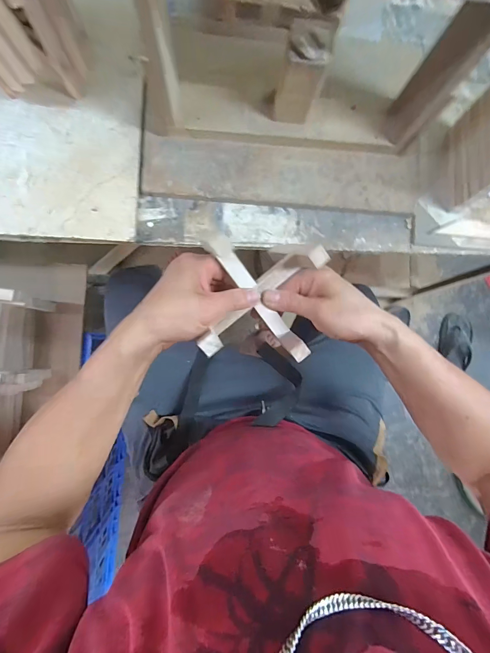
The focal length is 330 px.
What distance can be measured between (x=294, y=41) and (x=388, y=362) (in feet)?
1.332

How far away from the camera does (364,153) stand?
0.546 metres

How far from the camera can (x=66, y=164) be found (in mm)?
515

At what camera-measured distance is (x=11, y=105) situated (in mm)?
509

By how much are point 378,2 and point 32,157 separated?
637 mm

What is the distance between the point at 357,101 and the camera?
20.94 inches

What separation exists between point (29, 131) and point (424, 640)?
0.709 metres

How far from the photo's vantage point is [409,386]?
37.8cm

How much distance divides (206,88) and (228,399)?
480 millimetres

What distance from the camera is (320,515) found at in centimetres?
24.0

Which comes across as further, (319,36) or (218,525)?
(319,36)

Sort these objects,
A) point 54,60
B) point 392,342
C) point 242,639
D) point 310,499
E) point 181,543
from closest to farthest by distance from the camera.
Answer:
point 242,639 → point 181,543 → point 310,499 → point 392,342 → point 54,60

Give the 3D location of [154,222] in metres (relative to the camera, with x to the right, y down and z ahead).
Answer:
(-0.146, -0.167, 0.531)

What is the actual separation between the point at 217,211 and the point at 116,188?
160 mm

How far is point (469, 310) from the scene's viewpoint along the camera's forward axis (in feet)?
3.944

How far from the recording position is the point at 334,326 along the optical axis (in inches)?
13.79

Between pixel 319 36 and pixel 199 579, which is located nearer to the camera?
pixel 199 579

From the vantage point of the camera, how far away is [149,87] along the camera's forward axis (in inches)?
18.55

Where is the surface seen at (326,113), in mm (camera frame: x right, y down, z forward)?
(132, -342, 531)

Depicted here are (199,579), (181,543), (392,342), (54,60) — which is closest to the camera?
(199,579)

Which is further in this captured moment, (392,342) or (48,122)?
(48,122)

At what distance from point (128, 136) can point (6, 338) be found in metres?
0.411

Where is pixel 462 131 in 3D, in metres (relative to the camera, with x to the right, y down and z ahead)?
(0.350, -0.314, 0.533)
